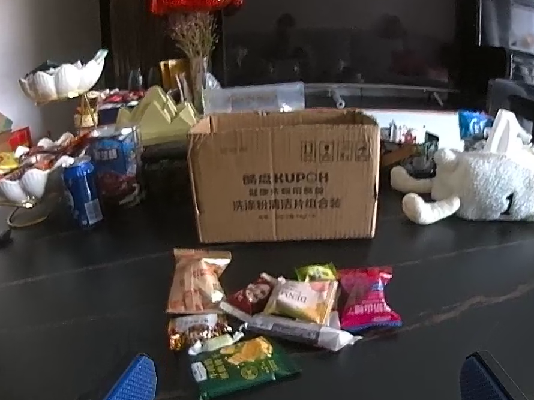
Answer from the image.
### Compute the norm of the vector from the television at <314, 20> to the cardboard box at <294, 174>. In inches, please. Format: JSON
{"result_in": 60.0}

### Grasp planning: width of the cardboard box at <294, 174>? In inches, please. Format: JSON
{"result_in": 8.9}

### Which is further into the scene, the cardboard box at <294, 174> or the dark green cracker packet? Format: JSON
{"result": "cardboard box"}

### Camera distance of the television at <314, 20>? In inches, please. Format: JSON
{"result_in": 62.1}

